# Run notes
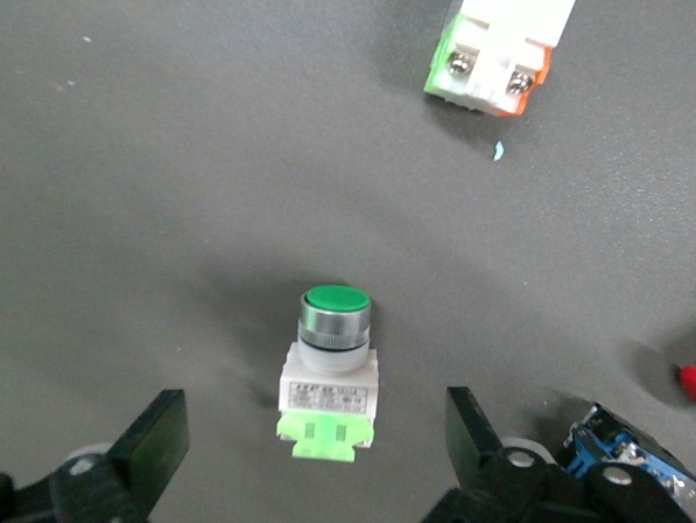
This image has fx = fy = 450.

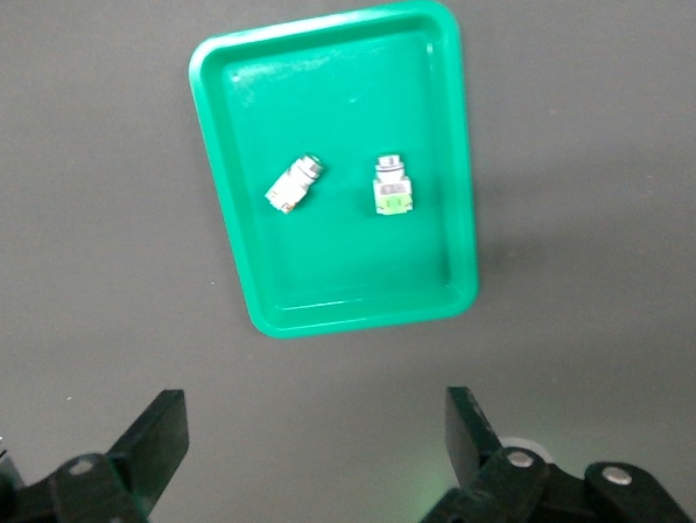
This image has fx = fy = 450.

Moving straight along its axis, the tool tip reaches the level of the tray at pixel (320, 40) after 12 in.
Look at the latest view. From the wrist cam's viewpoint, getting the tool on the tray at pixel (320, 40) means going up.
